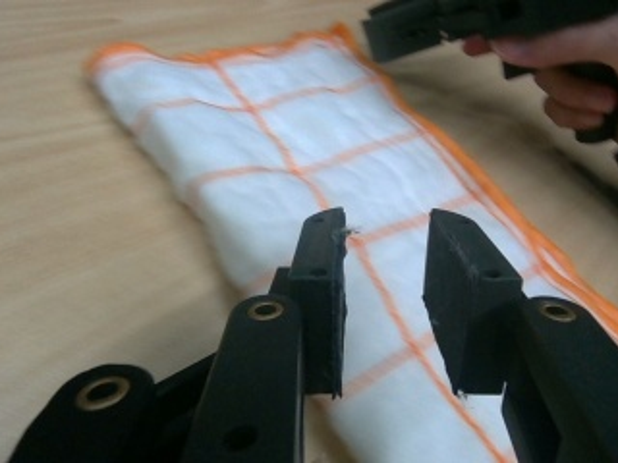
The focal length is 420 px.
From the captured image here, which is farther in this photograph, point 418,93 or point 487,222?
point 418,93

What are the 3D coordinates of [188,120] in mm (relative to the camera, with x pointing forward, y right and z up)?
(172, -48, 44)

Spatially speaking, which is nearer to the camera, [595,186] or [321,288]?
[321,288]

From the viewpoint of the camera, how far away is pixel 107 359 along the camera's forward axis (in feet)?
0.43

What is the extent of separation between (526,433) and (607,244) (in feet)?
0.66

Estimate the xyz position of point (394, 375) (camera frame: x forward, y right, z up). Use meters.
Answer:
(0.144, 0.030, -0.050)

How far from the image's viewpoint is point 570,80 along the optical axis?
21.1cm

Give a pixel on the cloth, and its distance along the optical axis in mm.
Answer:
(325, 164), 190 mm

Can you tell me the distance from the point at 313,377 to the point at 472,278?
35 millimetres

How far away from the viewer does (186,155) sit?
160 millimetres

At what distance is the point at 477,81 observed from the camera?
291 millimetres

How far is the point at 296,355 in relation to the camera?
0.06 metres

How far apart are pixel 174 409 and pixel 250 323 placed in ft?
0.06

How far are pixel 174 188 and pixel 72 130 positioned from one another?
0.168 ft

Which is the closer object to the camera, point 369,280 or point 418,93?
point 369,280

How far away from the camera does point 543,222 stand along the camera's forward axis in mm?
215

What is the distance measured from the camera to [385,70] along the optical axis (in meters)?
0.27

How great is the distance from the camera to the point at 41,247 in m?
0.15
